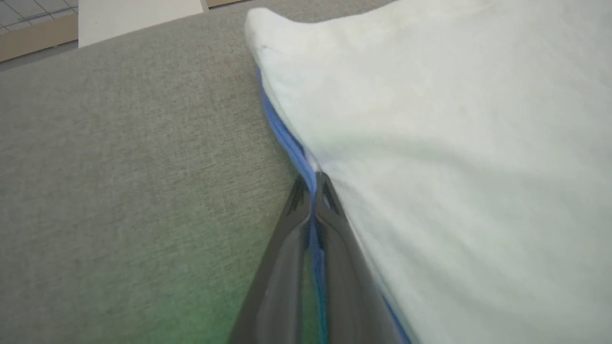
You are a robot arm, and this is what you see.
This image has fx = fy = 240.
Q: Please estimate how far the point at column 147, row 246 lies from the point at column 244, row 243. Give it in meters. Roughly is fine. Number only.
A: 0.04
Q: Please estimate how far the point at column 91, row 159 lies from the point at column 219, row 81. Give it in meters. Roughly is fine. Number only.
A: 0.07
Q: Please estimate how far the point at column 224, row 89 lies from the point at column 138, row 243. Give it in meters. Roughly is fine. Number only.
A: 0.08
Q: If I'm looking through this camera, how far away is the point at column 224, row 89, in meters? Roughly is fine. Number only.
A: 0.12
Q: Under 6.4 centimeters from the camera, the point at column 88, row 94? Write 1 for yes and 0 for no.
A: 0
